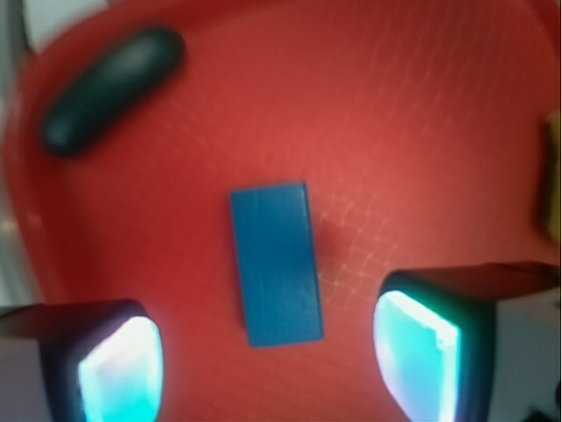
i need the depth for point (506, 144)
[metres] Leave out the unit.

0.125

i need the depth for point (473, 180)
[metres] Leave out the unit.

0.125

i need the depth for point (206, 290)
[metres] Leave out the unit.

0.123

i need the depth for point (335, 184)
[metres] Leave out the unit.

0.125

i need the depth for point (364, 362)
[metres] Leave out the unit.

0.122

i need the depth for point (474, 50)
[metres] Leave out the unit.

0.125

